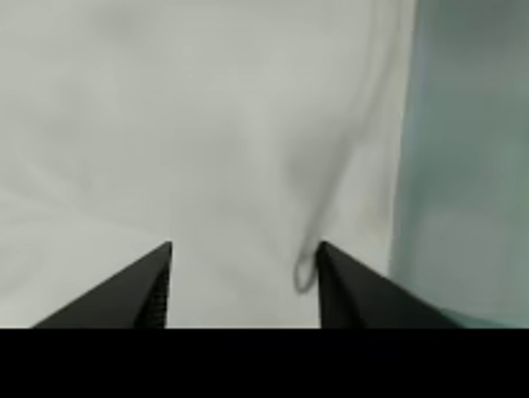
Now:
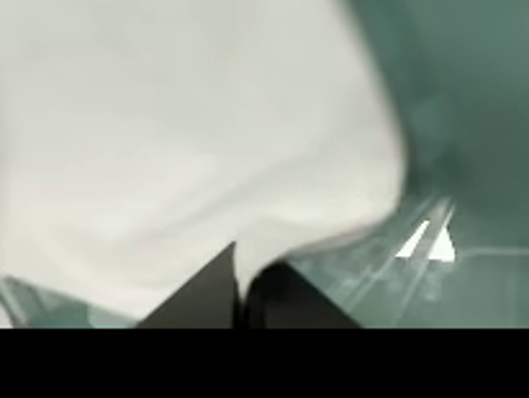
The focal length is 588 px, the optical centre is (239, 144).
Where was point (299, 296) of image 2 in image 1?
on the gripper
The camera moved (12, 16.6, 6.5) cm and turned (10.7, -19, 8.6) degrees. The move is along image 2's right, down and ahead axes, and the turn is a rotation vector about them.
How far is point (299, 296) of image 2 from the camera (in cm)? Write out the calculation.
In image 1: it moves with the camera, so can't triangulate
Depth by eye: about 14.8 cm
